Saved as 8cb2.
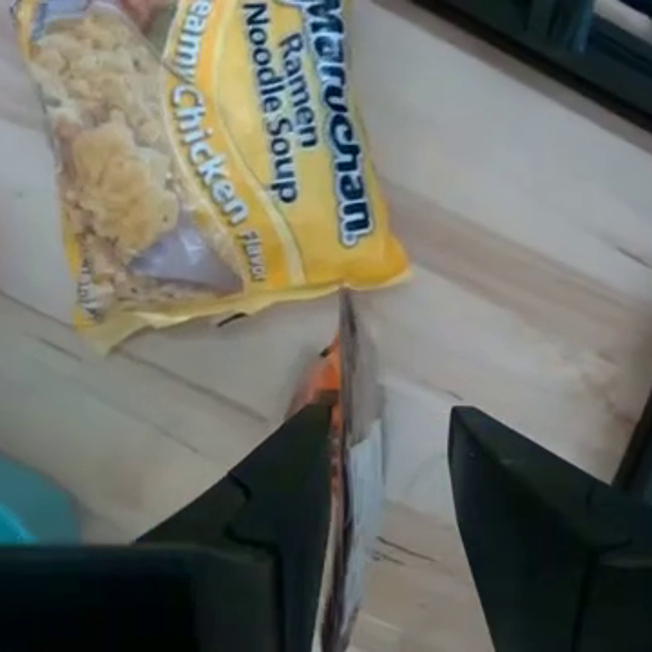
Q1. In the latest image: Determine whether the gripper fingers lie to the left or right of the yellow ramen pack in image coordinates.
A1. Right

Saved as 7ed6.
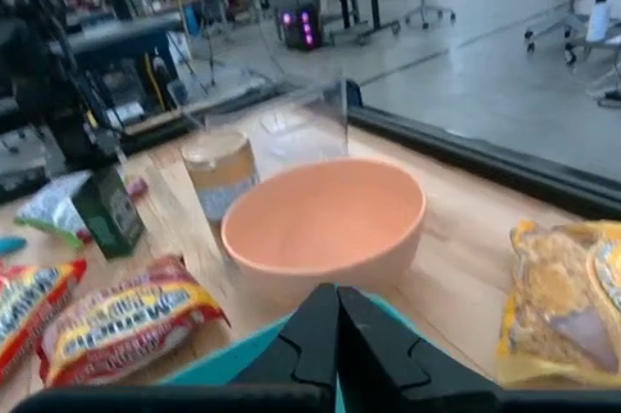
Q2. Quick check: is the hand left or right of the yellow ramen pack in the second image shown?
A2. Left

